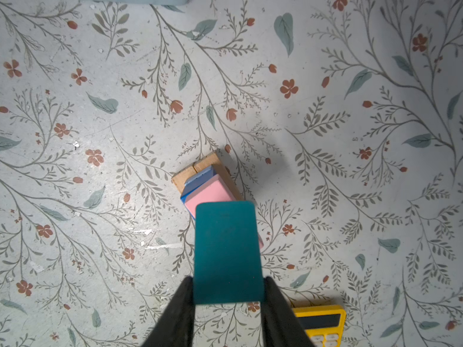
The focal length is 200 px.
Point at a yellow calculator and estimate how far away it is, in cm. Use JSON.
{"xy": [321, 320], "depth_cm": 24.4}
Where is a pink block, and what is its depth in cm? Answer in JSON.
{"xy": [214, 192], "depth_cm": 13.6}
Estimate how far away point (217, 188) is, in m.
0.14
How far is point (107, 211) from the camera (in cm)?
21.1
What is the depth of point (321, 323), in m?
0.24
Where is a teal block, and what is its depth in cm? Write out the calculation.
Position in the image: (228, 273)
Endpoints: (195, 253), (259, 250)
Size in the image = √((259 - 195)² + (253 - 250)²) = 64 px
Actual size ≈ 3.0 cm
Depth = focal length × actual size / size in the image = 200 × 3.0 / 64 = 9.4 cm
